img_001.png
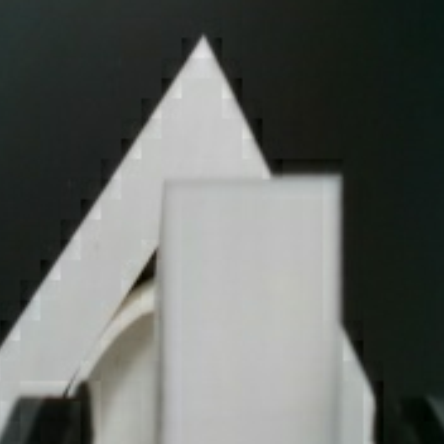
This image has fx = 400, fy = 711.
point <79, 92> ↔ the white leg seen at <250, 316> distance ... 4.4 inches
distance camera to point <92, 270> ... 5.2 inches
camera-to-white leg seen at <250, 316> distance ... 3.0 inches
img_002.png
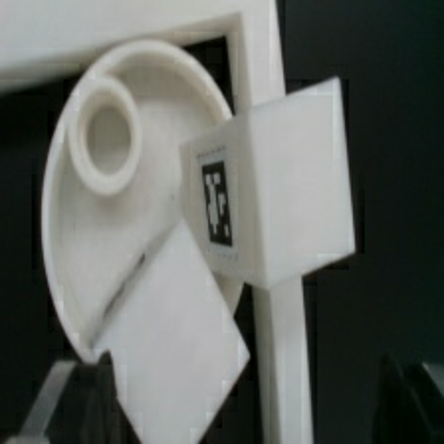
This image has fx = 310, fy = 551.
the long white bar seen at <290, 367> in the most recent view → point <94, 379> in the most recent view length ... 5.1 inches
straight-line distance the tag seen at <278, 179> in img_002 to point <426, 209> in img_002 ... 7.7 inches
